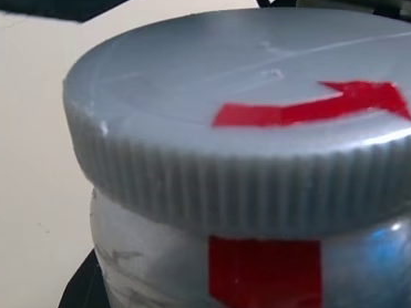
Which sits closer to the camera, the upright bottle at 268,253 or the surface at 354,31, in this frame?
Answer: Looks like the upright bottle at 268,253.
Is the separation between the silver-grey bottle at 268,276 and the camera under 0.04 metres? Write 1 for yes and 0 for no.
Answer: 0
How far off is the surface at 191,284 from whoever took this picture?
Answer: Maybe 6.3 centimetres.
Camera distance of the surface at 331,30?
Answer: Depth: 8.4 centimetres.
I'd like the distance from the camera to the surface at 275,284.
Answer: Approximately 6.0 centimetres.
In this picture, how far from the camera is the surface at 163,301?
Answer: About 6.6 centimetres from the camera.
